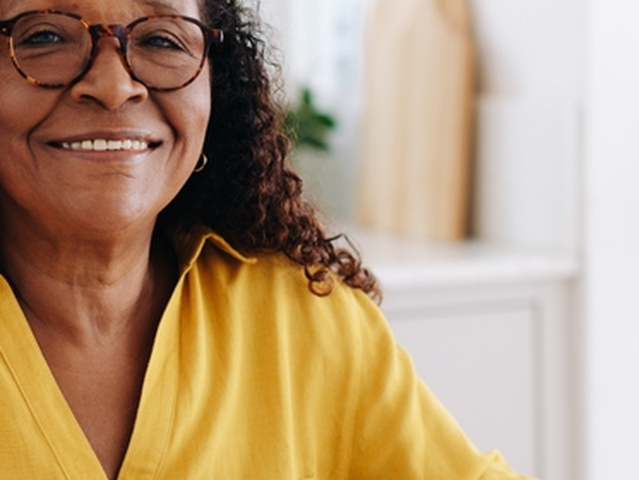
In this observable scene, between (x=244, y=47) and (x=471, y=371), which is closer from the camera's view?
(x=244, y=47)

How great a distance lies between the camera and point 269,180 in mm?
1521

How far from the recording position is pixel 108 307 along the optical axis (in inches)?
55.4

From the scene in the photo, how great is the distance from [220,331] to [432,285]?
99 cm

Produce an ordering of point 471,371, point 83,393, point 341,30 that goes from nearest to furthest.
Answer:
point 83,393 → point 471,371 → point 341,30

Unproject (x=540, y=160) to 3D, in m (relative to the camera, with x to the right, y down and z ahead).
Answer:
(0.33, -0.12, 2.55)

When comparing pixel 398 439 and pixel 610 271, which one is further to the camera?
pixel 610 271

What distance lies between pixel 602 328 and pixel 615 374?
0.08m

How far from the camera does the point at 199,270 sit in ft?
4.86

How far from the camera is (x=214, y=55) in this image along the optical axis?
5.07 feet

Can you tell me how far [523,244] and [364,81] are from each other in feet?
1.45

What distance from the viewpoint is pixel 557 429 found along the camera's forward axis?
250 cm

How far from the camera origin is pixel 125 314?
1422mm

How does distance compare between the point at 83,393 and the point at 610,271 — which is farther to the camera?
the point at 610,271

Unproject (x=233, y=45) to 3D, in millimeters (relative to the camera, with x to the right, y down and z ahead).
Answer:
(-81, -183, 1549)

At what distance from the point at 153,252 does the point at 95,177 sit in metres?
0.20

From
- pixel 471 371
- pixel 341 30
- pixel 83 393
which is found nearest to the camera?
pixel 83 393

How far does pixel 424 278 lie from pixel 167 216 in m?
0.87

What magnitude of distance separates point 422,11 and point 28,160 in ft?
4.76

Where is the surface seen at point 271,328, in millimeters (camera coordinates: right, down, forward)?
(-42, 78, 1440)

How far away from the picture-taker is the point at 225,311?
144 cm

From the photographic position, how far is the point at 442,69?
267 cm

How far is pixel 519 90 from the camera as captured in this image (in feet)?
8.67
